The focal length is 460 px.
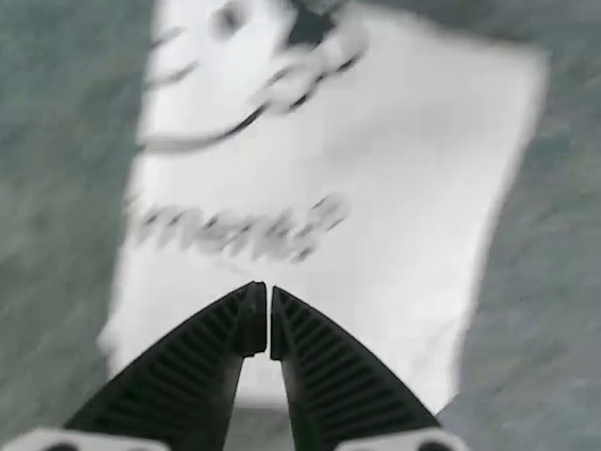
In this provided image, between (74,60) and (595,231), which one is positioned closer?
(74,60)

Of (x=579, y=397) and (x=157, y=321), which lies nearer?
(x=157, y=321)

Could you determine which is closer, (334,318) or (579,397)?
(334,318)

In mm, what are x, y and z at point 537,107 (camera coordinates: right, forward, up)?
(110, 216, 55)

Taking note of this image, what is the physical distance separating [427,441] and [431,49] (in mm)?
153

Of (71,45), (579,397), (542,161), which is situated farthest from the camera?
(579,397)

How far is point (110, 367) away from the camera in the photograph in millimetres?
205

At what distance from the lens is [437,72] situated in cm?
18.2

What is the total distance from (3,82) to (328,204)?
0.438 ft

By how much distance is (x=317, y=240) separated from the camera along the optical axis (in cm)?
18.7

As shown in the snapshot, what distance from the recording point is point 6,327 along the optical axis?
195mm

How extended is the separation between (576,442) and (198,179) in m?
0.248

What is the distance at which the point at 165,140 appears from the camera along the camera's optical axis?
0.168 meters

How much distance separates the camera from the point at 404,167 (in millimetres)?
185

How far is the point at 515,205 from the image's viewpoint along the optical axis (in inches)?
8.76

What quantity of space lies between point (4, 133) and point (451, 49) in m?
0.177

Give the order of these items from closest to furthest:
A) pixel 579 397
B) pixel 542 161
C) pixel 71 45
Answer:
pixel 71 45
pixel 542 161
pixel 579 397

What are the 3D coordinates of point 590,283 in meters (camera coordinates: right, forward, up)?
(0.147, 0.237, -0.030)

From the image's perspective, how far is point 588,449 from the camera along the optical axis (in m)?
0.259

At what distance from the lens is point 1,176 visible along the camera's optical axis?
18.3cm

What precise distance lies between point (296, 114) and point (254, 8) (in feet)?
0.135

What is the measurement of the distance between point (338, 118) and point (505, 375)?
15.9 cm

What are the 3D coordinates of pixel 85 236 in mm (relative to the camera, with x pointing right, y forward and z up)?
(-89, 193, -4)
